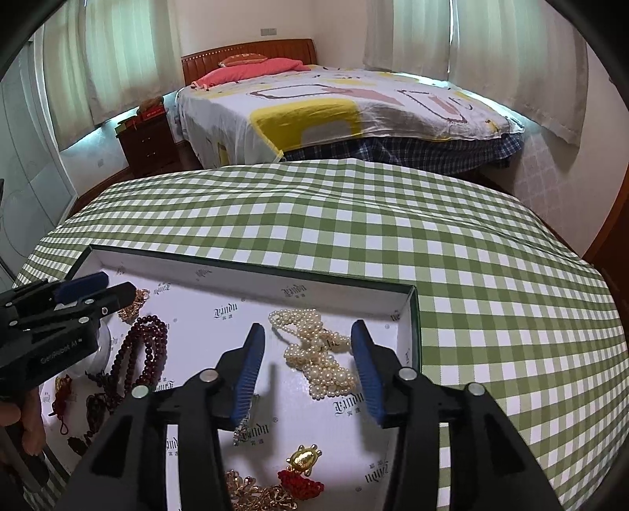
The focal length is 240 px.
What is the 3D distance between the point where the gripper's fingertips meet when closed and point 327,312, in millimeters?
39

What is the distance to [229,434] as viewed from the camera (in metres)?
0.114

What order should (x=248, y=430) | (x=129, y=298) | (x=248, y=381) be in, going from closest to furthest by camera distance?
(x=248, y=381) → (x=248, y=430) → (x=129, y=298)

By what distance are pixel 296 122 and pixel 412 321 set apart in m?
0.379

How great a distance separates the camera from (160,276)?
19.1 cm

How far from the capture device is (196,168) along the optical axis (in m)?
1.542

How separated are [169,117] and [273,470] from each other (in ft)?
7.862

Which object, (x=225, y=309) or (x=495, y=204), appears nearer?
(x=225, y=309)

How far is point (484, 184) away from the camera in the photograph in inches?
45.63

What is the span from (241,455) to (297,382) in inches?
2.32

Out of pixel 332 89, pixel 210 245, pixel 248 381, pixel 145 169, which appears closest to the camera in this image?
pixel 248 381

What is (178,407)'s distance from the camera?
63mm

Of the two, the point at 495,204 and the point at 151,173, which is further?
the point at 151,173

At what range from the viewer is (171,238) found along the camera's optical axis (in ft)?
0.776

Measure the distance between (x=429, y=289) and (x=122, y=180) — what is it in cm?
255.0

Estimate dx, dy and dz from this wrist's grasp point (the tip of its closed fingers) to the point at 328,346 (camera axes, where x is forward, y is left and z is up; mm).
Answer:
(15, -12, -11)

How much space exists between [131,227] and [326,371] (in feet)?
1.003

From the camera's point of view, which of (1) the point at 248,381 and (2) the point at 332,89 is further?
(2) the point at 332,89

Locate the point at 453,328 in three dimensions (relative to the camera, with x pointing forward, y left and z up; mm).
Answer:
(151, -109, -43)

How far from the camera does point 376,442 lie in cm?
10.8

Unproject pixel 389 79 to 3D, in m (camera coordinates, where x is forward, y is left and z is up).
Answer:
(0.881, -0.421, 0.961)

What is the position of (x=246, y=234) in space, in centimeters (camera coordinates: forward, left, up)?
(22.4, 5.7, 3.4)

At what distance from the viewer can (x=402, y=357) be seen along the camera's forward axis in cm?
12.9

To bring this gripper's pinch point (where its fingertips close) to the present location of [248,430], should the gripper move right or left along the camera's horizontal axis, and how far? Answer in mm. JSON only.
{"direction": "left", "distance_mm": 35}

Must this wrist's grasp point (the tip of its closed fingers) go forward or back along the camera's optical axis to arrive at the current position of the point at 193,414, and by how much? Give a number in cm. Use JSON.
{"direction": "back", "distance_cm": 7.2}

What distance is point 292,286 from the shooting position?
159mm

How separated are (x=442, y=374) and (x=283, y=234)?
6.85 inches
